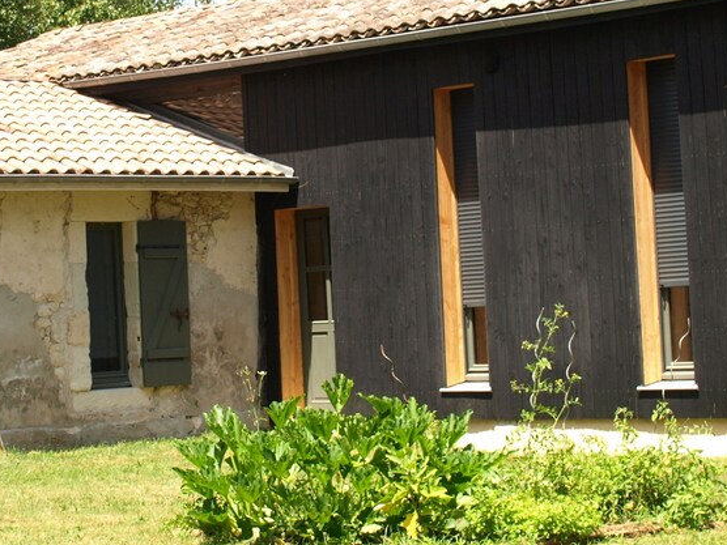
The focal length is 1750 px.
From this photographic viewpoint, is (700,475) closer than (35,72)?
Yes

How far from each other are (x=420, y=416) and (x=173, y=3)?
23.4m

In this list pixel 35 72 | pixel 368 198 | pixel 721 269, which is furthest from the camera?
pixel 35 72

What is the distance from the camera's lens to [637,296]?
13.8 m

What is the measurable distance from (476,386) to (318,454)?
5.98 meters

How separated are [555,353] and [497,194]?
1.43 meters

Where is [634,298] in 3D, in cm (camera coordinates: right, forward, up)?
(212, 1386, -20)

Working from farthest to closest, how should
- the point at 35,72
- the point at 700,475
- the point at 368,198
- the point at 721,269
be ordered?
the point at 35,72
the point at 368,198
the point at 721,269
the point at 700,475

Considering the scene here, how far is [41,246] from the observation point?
15499 mm

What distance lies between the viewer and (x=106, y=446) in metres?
15.6

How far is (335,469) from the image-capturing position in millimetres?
9285

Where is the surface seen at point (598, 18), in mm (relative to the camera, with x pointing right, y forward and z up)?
(1872, 13952, 2024)

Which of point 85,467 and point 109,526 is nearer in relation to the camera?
point 109,526

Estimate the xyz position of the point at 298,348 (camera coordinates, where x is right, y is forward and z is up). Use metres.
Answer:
(-0.63, 17.02, -0.73)

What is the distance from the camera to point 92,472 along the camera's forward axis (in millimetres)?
13372

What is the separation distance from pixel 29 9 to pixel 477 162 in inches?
556

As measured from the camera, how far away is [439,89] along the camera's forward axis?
15.3 m

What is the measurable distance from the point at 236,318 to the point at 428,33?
3.76m

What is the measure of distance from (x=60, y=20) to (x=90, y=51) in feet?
27.0

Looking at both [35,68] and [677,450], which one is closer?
[677,450]

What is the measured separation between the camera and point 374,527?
928 cm

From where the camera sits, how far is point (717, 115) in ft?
43.5

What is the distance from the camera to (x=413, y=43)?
15.2m
